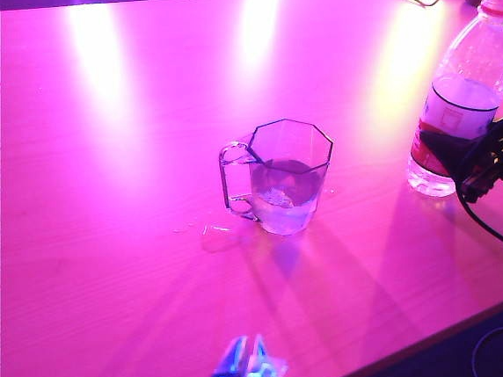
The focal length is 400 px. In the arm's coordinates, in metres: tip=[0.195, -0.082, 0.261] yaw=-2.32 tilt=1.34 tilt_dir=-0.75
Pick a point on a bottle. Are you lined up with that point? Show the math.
Bottle: at (466, 94)
Where the gripper would land if it went straight down: below the picture
Error right in the picture ≈ 0.182 m
Error up in the picture ≈ 0.315 m
Picture right, in the arm's axes = (cos(yaw), sin(yaw)) = (cos(-2.32), sin(-2.32)) = (-0.681, -0.732)
Picture up, in the arm's axes = (-sin(yaw), cos(yaw)) = (0.732, -0.681)
Move = error right × picture right + error up × picture up = 0.182 × (-0.681, -0.732) + 0.315 × (0.732, -0.681) = (0.107, -0.348) m
Target = tip + move = (0.195, -0.082) + (0.107, -0.348) = (0.302, -0.430) m
Length of the move = √(0.107² + (-0.348)²) = 0.364 m
Lined up (within 0.02 m)? 0.364 ≥ 0.02, so no
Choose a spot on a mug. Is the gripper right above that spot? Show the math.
Mug: at (286, 154)
Where the gripper would land if it went straight down: below the picture
Error right in the picture ≈ 0.009 m
Error up in the picture ≈ 0.295 m
Picture right, in the arm's axes = (cos(yaw), sin(yaw)) = (cos(-2.32), sin(-2.32)) = (-0.681, -0.732)
Picture up, in the arm's axes = (-sin(yaw), cos(yaw)) = (0.732, -0.681)
Move = error right × picture right + error up × picture up = 0.009 × (-0.681, -0.732) + 0.295 × (0.732, -0.681) = (0.210, -0.207) m
Target = tip + move = (0.195, -0.082) + (0.210, -0.207) = (0.405, -0.289) m
Length of the move = √(0.210² + (-0.207)²) = 0.295 m
Lined up (within 0.02 m)? 0.295 ≥ 0.02, so no
